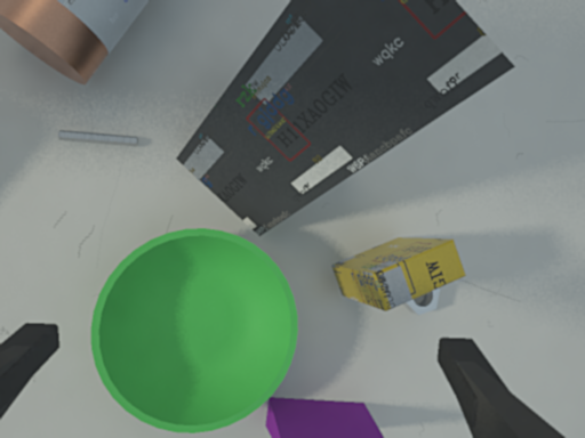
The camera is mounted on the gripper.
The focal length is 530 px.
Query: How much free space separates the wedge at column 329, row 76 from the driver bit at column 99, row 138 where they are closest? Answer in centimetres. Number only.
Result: 1.7
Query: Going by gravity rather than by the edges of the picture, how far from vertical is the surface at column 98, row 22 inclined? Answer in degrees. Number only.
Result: 40
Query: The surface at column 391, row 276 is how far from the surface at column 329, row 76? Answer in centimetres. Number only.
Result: 8.2
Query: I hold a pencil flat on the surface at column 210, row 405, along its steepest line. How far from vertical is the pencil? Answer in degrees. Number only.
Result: 33
